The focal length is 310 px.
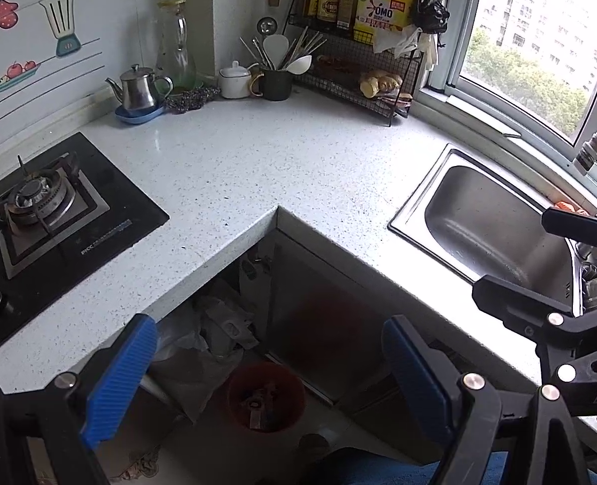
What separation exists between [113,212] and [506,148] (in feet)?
2.928

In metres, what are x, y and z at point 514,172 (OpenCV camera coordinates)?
(0.583, -0.177, 0.655)

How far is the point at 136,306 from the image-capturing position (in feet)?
1.076

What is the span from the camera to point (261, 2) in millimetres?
621

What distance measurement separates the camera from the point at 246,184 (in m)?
0.488

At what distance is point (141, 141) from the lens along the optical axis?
54.4cm

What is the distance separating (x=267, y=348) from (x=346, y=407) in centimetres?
33.0

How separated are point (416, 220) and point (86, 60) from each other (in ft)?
2.579

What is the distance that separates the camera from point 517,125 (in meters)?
0.647

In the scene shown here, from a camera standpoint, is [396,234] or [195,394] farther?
[195,394]

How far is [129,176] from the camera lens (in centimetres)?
47.3

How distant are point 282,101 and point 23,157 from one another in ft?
2.165

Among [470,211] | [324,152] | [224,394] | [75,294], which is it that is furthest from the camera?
[224,394]

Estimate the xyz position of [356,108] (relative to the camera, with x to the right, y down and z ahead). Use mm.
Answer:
(157, -345, 736)

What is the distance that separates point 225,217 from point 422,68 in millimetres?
646

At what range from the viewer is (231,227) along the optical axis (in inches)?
16.78

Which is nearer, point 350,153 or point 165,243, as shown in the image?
point 165,243

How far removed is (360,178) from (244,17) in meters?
0.531

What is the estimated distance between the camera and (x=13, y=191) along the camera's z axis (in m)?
0.360

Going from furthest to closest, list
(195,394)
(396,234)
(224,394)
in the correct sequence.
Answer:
1. (224,394)
2. (195,394)
3. (396,234)

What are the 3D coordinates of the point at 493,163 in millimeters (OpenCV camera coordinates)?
(518, -199, 671)

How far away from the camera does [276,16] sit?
0.677 m
